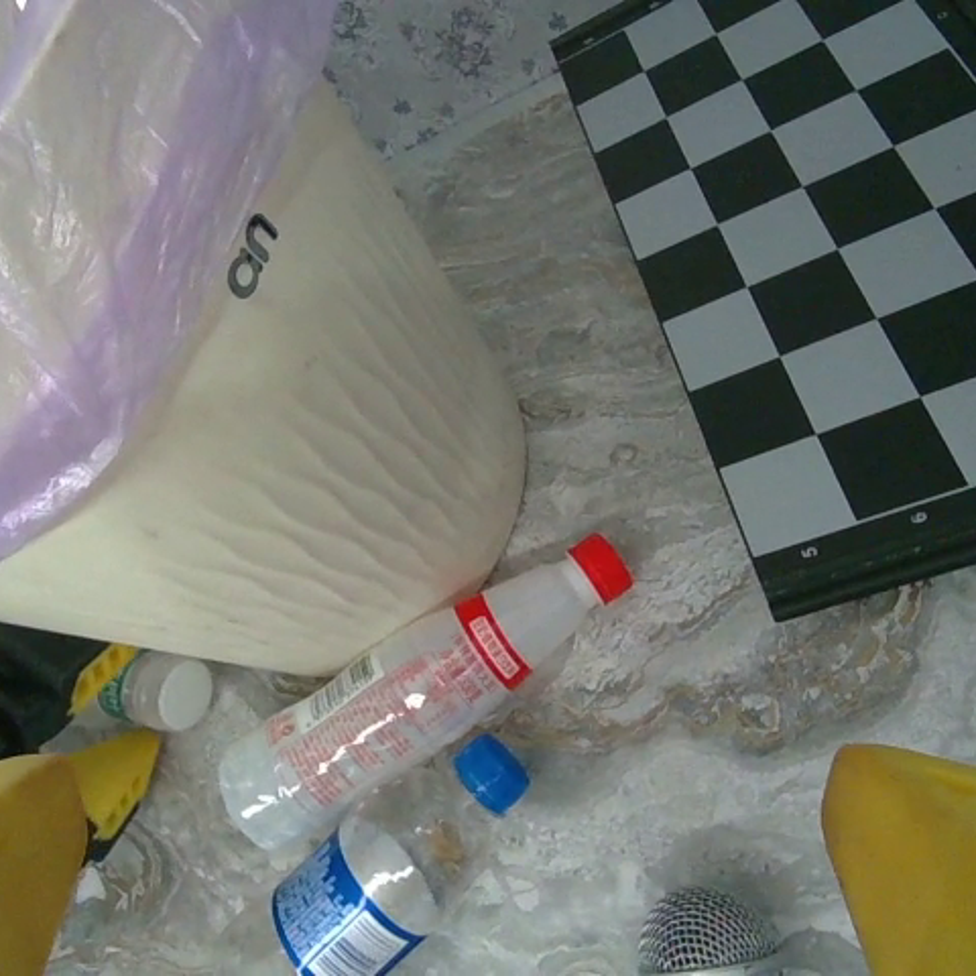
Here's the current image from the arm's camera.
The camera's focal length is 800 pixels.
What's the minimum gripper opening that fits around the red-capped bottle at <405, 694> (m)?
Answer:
0.051 m
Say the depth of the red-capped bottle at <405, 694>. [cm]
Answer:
34.5 cm
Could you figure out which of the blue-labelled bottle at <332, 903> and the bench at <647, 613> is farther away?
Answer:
the bench
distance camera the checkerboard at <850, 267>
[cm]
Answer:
33.7 cm
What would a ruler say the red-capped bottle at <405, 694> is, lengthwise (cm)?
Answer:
21.0 cm
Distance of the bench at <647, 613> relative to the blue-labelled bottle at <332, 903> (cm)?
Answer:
18.1 cm
